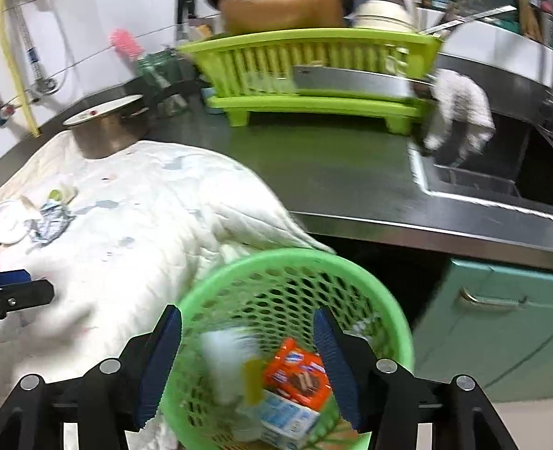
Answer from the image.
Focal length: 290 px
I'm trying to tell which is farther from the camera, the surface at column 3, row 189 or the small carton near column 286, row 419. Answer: The surface at column 3, row 189
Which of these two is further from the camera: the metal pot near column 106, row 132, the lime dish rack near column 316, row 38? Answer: The metal pot
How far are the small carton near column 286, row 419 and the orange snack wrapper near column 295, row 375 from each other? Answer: 3in
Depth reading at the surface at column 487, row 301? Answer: 12in
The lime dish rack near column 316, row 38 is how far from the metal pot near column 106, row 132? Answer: 17in
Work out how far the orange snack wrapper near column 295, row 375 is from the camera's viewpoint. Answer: 15in
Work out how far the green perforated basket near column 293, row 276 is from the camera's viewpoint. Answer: 15in
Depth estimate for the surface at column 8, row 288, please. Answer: 5in
